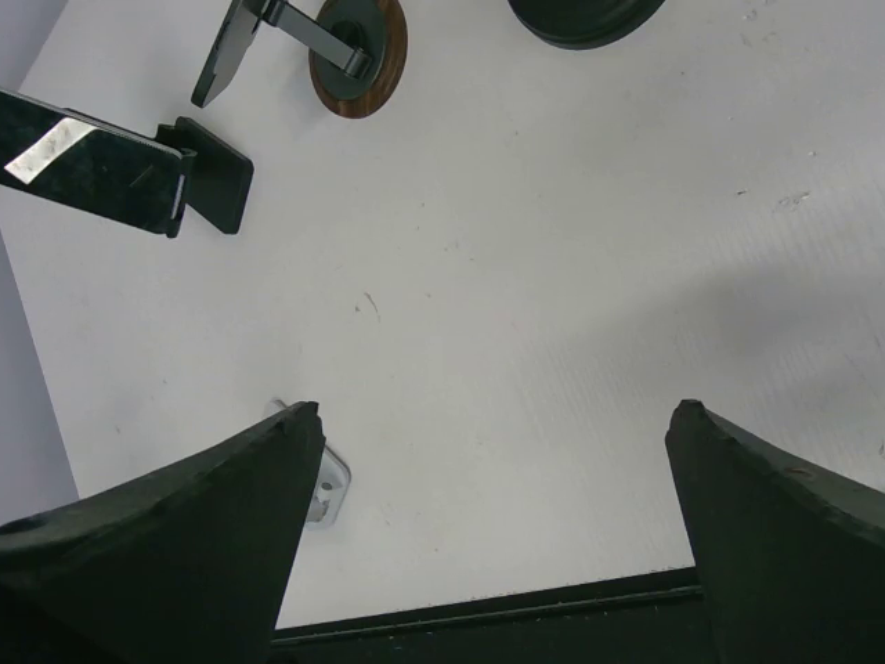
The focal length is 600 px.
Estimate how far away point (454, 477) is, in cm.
42.8
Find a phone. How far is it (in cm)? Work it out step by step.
Location: (39, 148)
Endpoints: (56, 201), (84, 115)
Apparent span = sqrt((84 - 56)^2 + (201 - 115)^2) = 90 px
Physical span ≈ 7.0 cm
Depth = focal length * physical span / apparent span = 600 * 7.0 / 90 = 46.7 cm
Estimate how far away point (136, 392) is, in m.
0.67
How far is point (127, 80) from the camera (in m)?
0.60
